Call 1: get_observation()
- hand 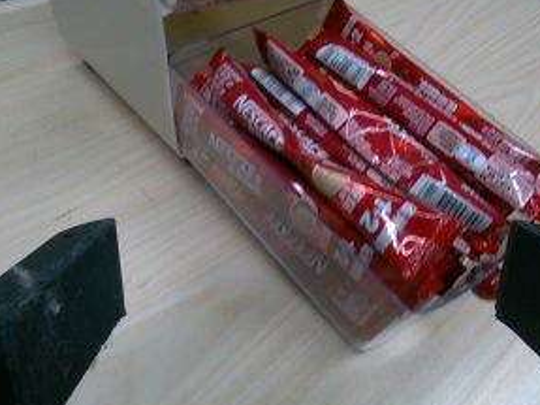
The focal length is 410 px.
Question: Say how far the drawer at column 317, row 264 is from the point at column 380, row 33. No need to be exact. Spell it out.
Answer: six inches

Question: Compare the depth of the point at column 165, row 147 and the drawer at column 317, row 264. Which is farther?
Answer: the point at column 165, row 147

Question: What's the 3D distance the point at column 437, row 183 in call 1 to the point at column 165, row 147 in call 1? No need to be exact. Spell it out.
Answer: seven inches

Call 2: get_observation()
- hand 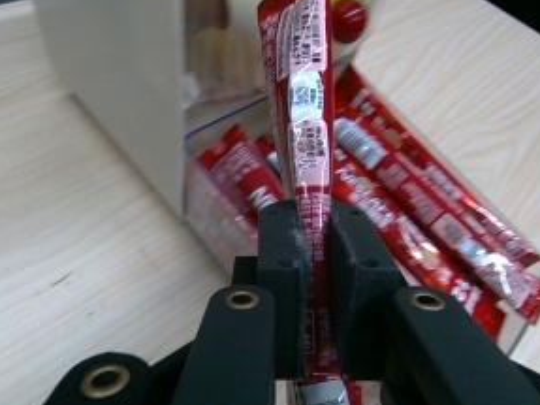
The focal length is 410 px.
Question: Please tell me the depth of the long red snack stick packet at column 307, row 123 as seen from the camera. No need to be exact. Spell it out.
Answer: four inches

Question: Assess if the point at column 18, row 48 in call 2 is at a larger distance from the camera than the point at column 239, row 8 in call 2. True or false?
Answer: true

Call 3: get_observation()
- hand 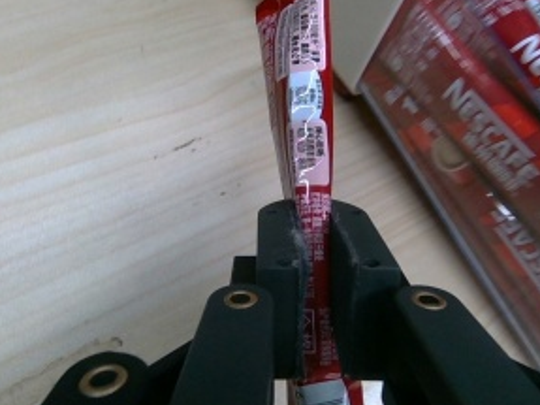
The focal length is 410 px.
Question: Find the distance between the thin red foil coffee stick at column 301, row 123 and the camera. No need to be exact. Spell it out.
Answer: four inches

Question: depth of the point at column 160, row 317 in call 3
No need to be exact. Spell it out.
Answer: five inches

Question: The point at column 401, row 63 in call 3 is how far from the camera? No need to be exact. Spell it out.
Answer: six inches

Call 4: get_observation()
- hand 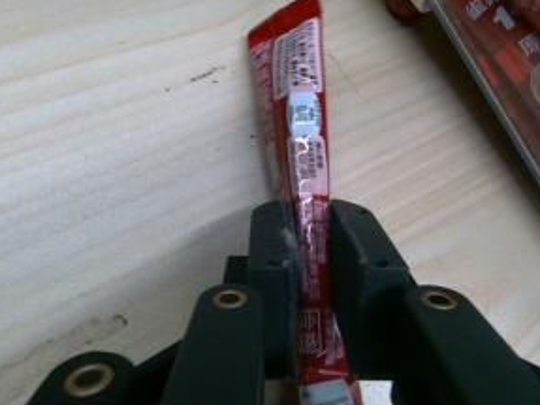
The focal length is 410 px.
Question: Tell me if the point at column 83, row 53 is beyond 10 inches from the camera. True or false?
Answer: false

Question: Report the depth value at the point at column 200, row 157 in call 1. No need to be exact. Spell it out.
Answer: nine inches

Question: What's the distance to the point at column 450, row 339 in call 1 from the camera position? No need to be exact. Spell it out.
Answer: eight inches

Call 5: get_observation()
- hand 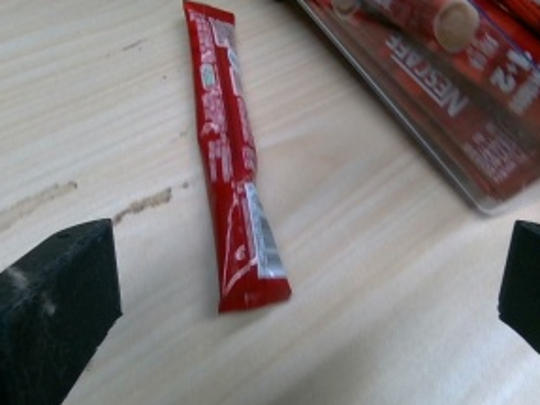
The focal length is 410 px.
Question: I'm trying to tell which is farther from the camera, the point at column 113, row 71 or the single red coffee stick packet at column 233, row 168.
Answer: the point at column 113, row 71

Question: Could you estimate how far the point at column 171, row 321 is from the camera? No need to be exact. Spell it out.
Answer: five inches

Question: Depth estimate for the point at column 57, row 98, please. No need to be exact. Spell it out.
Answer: seven inches

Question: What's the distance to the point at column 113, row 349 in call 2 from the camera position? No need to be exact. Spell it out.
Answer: eight inches

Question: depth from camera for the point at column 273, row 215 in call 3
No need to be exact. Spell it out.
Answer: four inches

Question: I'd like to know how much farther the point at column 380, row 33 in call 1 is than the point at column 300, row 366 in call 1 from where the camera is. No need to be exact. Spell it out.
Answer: two inches

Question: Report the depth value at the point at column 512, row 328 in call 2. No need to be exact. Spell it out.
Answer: eight inches

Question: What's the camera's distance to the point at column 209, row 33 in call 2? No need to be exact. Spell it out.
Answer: six inches

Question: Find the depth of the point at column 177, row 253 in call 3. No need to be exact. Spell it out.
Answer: six inches

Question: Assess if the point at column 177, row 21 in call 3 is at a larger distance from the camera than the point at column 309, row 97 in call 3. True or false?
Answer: true

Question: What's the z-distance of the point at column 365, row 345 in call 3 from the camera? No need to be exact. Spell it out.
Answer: three inches

